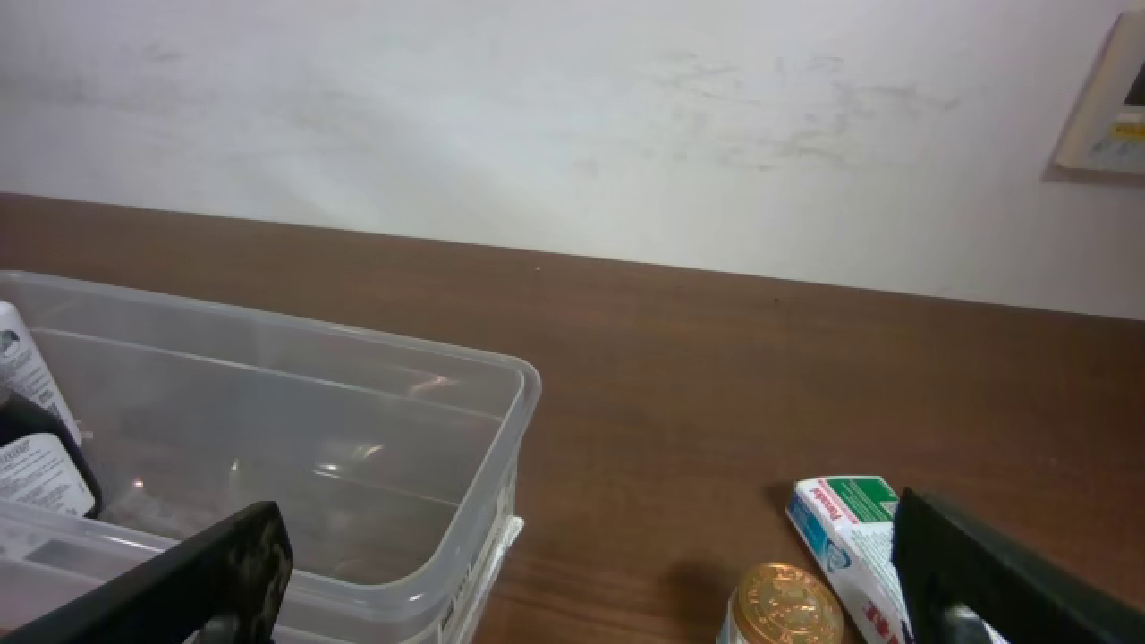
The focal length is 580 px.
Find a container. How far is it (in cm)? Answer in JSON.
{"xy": [244, 405], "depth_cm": 32.0}
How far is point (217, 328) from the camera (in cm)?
29.9
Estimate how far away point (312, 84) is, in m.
0.59
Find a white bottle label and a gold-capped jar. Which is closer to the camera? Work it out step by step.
White bottle label: pixel (42, 482), depth ≈ 25.7 cm
Gold-capped jar: pixel (784, 610), depth ≈ 22.0 cm
Comparison: 22.0 < 25.7
Answer: gold-capped jar
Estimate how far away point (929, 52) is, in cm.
50.6
